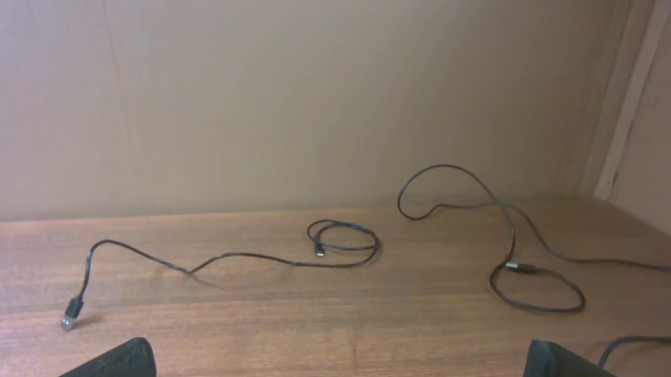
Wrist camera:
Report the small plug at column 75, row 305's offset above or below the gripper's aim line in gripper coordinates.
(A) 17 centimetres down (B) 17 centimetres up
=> A
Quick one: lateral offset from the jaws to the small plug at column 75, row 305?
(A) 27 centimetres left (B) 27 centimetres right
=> A
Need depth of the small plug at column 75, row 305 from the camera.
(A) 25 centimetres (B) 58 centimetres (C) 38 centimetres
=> C
